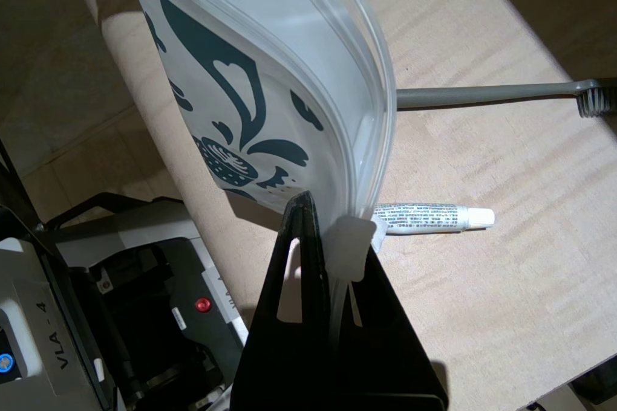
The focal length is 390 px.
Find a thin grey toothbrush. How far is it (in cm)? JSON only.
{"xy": [488, 95], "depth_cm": 20.1}
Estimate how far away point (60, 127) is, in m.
1.153
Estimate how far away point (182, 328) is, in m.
0.729
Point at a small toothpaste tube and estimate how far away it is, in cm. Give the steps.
Location: (427, 219)
Edge pixels: (380, 219), (494, 216)
Apparent span = sqrt((494 - 380)**2 + (219 - 216)**2) = 114 px
Physical span ~ 5.4 cm
Distance from the camera = focal length * physical span / apparent span = 390 * 5.4 / 114 = 18.5 cm
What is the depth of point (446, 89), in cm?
20.2
